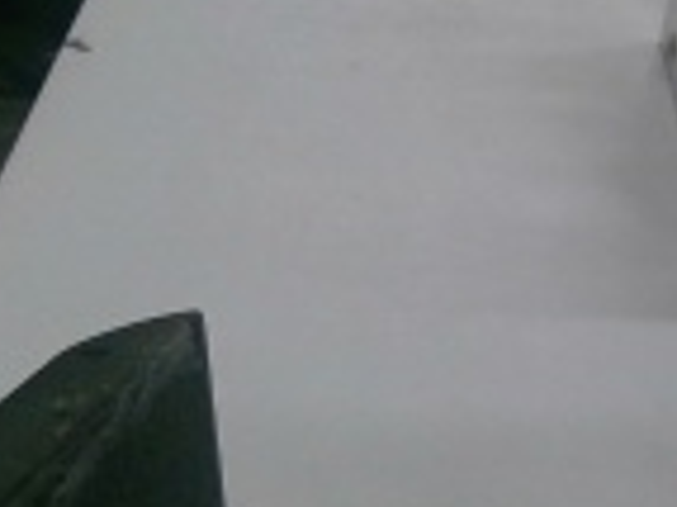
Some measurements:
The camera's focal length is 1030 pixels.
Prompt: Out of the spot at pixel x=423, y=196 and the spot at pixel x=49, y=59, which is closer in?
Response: The spot at pixel x=423, y=196

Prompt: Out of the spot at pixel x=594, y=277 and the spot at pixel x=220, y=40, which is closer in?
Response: The spot at pixel x=594, y=277

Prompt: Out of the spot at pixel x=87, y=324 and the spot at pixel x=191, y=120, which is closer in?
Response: The spot at pixel x=87, y=324

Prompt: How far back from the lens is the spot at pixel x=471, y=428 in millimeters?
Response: 197mm

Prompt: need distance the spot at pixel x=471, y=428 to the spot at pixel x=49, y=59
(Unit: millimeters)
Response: 1340mm

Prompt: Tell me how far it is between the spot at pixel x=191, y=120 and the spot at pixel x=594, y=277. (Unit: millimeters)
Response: 114mm

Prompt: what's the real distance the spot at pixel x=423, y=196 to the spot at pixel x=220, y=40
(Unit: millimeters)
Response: 91mm

